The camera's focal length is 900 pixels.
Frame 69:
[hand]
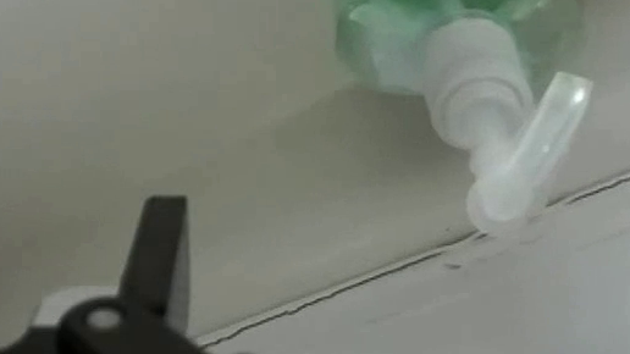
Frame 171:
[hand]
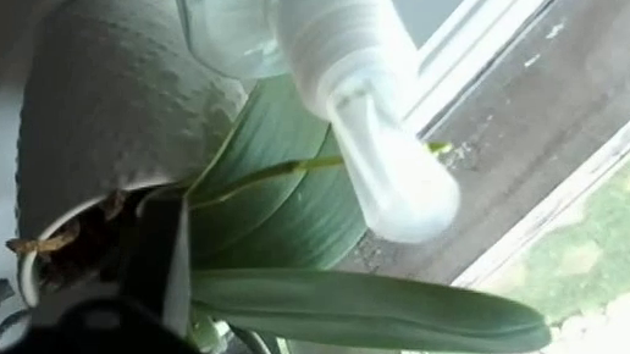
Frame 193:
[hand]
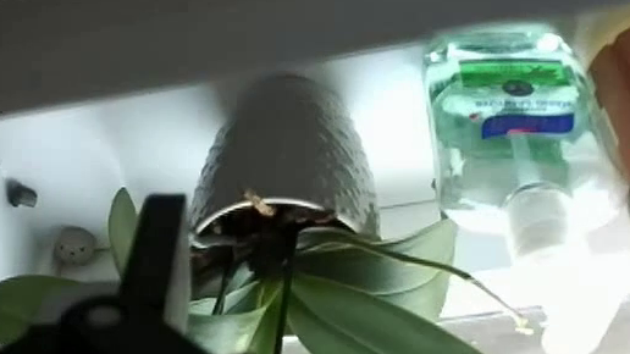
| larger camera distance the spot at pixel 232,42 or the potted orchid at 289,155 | The spot at pixel 232,42 |
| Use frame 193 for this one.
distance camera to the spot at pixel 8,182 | 493 mm |
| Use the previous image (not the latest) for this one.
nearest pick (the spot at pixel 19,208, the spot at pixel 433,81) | The spot at pixel 19,208 |
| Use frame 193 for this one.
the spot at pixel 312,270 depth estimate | 369 mm |
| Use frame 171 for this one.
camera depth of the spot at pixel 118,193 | 249 mm |
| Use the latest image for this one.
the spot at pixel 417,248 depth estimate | 371 mm |
